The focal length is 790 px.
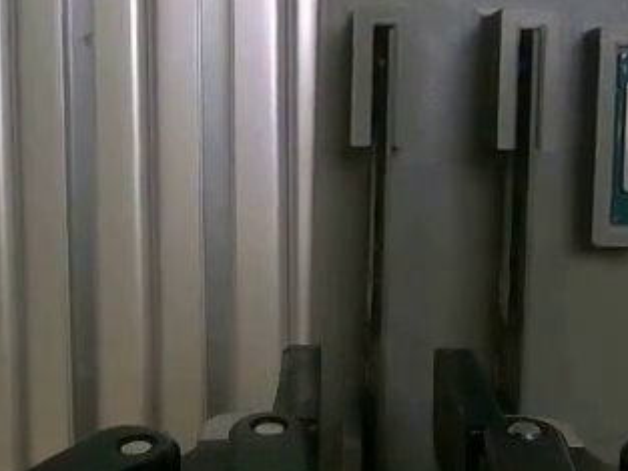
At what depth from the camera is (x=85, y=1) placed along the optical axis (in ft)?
0.725

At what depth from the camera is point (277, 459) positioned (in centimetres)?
10.3

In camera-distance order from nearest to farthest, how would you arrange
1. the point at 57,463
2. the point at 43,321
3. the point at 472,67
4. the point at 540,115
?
the point at 57,463 → the point at 540,115 → the point at 472,67 → the point at 43,321

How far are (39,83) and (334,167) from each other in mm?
88

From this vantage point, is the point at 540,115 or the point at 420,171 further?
the point at 420,171

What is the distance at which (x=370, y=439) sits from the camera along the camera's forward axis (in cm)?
23.0

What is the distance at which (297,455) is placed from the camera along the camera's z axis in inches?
4.12

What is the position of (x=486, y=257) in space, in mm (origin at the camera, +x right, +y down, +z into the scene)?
(48, 6, 221)

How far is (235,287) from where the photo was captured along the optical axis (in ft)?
0.754

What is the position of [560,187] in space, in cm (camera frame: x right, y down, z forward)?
(6.8, -1.3, 21.7)

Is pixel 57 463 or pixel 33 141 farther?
pixel 33 141

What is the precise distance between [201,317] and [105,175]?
0.162 ft

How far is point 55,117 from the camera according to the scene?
0.737 ft

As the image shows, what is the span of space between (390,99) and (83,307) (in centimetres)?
11.0

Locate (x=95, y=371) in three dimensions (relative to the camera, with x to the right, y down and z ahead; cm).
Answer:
(-6.4, 3.9, 23.5)

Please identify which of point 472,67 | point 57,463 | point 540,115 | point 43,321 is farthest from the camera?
point 43,321

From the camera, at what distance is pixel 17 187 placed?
0.228 m

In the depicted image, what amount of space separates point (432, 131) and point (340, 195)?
0.031 metres

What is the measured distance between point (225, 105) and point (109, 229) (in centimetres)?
4.9

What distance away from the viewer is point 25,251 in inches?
9.08

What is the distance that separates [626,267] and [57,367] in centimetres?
16.5

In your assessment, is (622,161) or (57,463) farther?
(622,161)

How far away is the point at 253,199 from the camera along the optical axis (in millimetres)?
226
